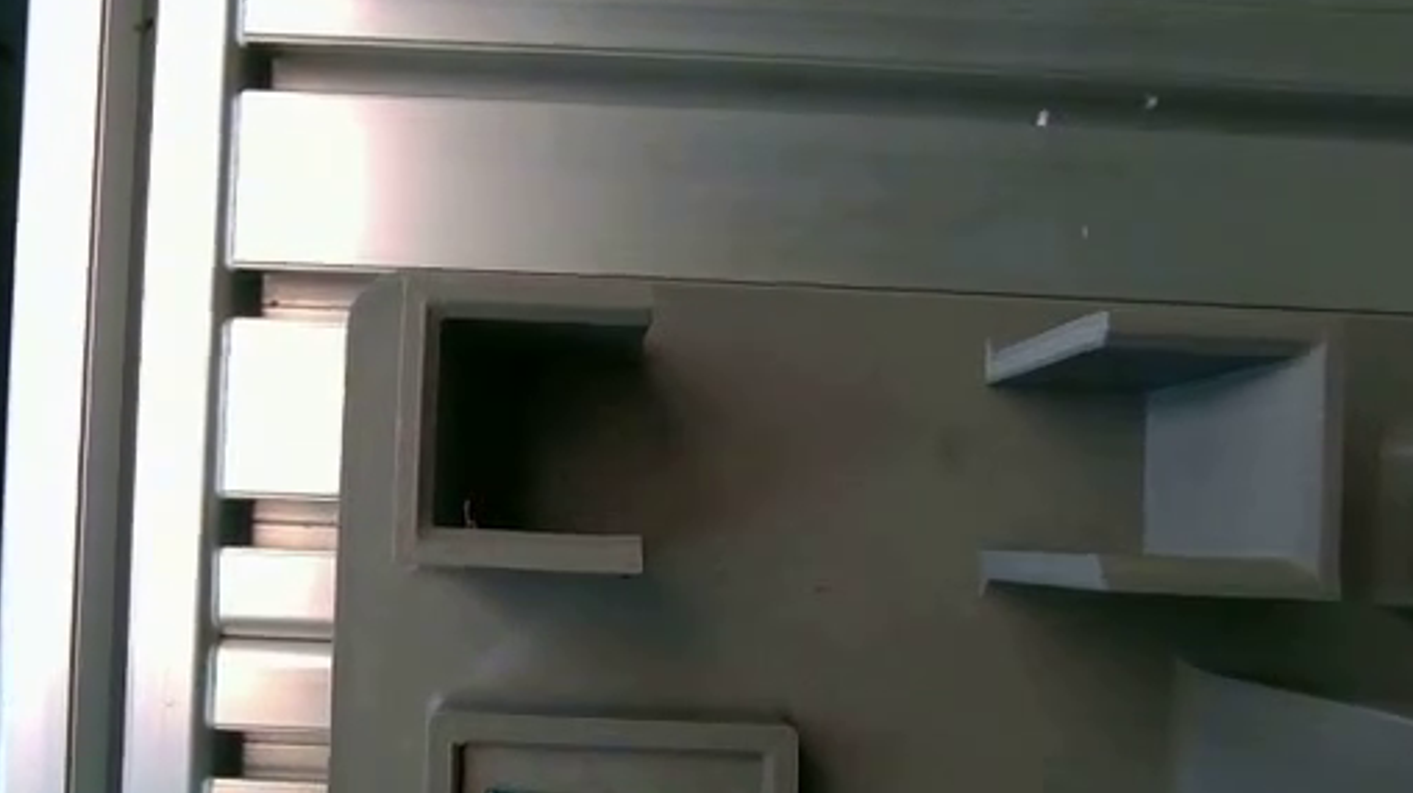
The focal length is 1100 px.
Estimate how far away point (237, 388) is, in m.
0.191
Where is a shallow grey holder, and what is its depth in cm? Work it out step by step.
Pixel: (1241, 421)
Endpoints: (1160, 590), (1164, 309)
Apparent size = √((1164 - 1160)² + (590 - 309)²) = 281 px
True size ≈ 3.8 cm
Distance = focal length × true size / apparent size = 1100 × 3.8 / 281 = 14.9 cm
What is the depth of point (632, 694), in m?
0.183
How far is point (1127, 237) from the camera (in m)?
0.191
